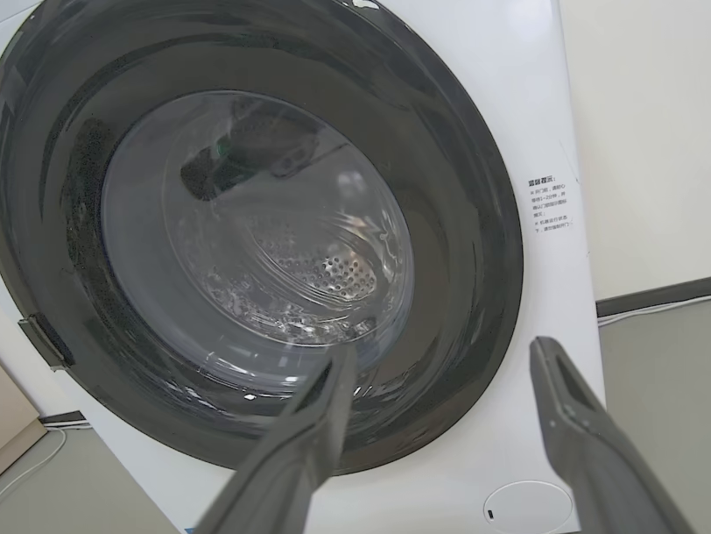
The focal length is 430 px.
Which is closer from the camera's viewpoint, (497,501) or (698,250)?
(497,501)

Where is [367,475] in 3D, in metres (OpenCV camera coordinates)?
(0.013, 0.256, 0.514)

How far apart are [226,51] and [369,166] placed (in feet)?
0.439

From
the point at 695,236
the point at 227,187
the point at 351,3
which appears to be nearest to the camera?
the point at 351,3

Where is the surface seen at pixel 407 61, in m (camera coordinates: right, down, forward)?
(0.040, -0.151, 0.332)

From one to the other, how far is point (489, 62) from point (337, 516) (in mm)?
538

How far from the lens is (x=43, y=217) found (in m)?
0.468

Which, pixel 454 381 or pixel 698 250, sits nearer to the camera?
pixel 454 381

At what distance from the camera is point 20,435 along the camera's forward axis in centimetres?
135.2

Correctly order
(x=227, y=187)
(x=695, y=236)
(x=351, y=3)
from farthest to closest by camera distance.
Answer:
(x=695, y=236) → (x=227, y=187) → (x=351, y=3)

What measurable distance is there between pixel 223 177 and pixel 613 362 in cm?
77.4

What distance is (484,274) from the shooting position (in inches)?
14.78

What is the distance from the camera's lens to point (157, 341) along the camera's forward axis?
1.709 ft

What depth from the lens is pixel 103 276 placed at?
502 millimetres

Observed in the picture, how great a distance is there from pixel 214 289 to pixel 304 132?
0.211 metres

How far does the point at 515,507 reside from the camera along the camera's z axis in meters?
0.508

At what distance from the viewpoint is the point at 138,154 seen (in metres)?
0.445

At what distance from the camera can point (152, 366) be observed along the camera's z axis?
522mm

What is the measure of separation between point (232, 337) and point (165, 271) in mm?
97

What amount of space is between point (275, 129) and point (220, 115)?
0.049 meters

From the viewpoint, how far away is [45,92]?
0.407m

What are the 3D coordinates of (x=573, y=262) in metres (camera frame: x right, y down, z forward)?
(0.198, -0.006, 0.369)
